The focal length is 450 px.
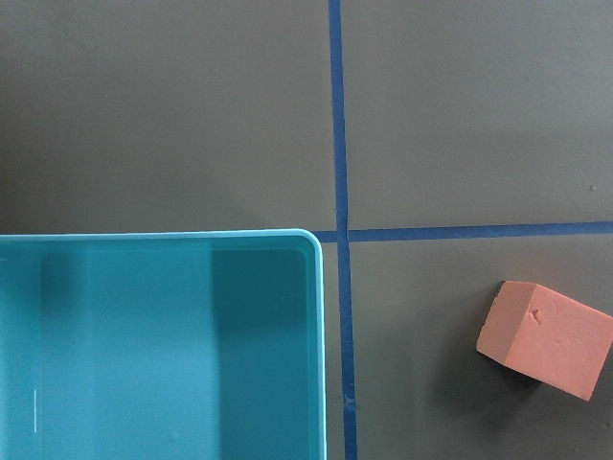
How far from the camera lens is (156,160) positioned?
37.6 centimetres

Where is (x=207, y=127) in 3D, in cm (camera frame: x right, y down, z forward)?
(-8.4, -8.8, 37.7)

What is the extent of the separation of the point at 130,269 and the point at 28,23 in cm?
23.3

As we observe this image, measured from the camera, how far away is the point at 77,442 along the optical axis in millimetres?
363

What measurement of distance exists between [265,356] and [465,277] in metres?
0.177

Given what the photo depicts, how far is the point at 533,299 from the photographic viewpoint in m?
0.308

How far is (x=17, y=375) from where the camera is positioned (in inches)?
13.84

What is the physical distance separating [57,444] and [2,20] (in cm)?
36.3

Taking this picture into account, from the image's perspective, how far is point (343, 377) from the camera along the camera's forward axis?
14.38 inches

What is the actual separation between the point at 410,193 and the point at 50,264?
30.5 cm

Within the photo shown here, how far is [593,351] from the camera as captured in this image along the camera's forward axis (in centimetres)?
30.4

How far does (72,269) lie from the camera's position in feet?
1.214

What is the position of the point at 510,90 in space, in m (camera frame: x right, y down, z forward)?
(0.171, -0.119, 0.374)

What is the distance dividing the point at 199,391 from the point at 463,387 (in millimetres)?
215

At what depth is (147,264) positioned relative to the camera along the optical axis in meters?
0.370

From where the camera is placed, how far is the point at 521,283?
1.086ft

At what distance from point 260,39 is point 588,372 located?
357 mm

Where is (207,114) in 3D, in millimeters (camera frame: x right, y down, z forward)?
(-84, -100, 377)
